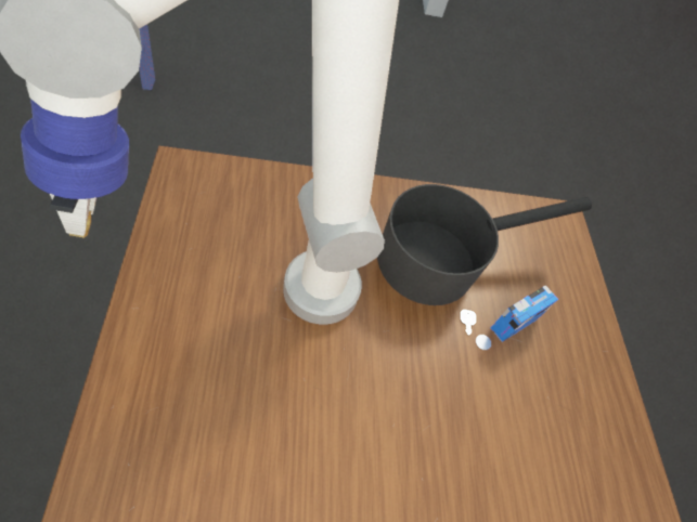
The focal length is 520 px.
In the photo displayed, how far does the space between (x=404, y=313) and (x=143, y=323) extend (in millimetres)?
374

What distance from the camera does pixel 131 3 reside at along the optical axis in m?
0.341

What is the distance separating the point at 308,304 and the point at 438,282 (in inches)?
7.46

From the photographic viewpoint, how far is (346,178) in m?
0.526

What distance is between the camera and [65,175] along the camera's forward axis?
42.8 cm

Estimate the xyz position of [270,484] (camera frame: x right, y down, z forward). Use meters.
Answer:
(-0.093, 0.268, 0.631)

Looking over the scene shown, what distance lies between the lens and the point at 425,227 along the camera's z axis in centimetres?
89.1

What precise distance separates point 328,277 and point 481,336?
0.267 meters

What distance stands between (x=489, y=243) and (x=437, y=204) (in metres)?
0.109

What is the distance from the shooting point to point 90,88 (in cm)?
37.5

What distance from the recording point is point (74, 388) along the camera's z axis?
61.08 inches

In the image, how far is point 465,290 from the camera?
803 mm

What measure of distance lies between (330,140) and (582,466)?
565mm

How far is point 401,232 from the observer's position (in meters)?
0.876

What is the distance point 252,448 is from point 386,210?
0.448m

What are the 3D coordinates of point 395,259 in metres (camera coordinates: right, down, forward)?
(0.070, -0.003, 0.771)

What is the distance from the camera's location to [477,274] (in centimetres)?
75.9

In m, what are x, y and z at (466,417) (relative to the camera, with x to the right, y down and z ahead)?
(0.163, 0.215, 0.722)
